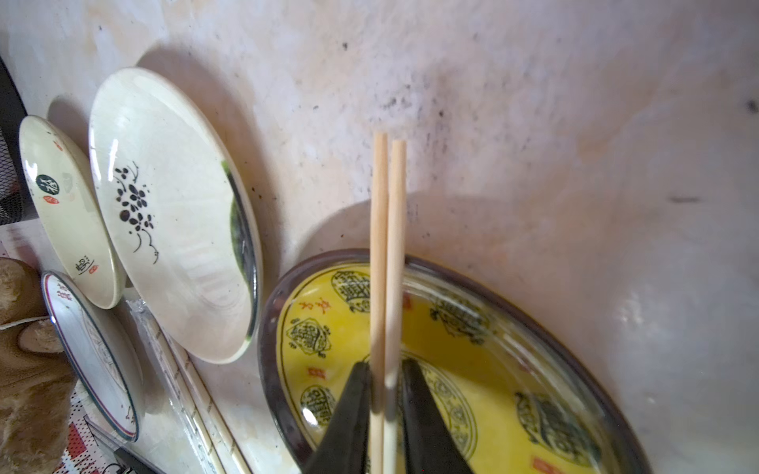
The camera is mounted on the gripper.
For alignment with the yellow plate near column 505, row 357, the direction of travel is right.
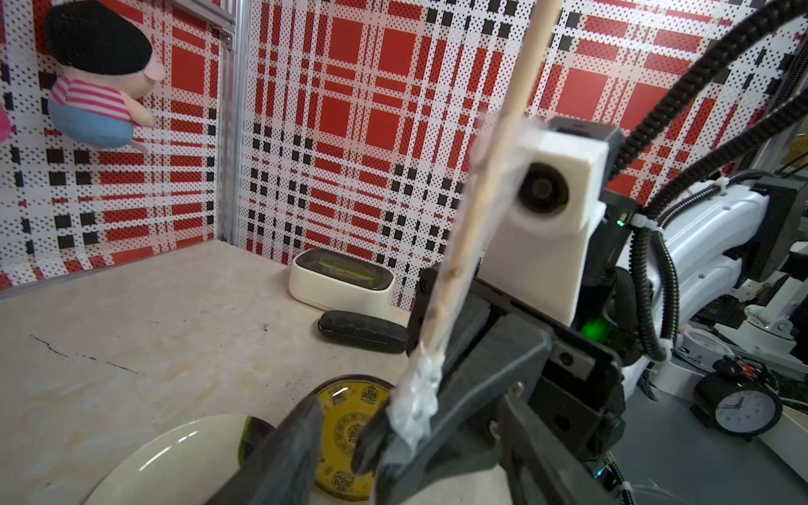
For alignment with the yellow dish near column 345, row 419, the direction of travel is left.
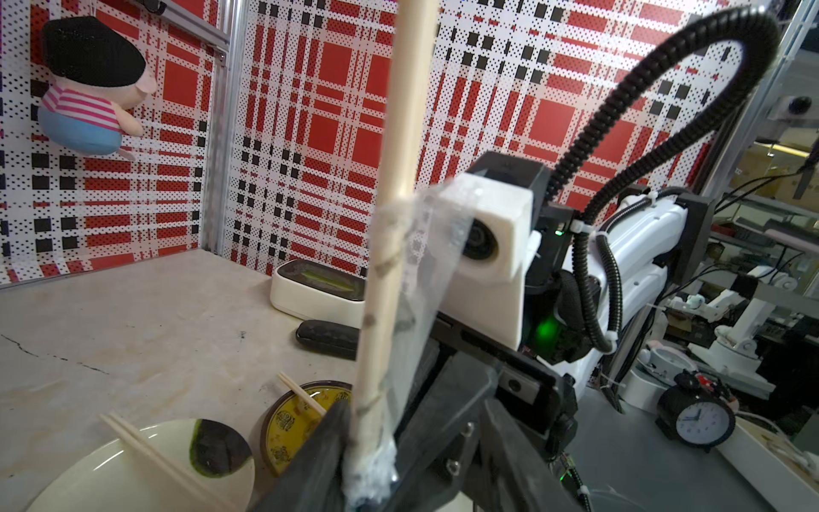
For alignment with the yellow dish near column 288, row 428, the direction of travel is left.
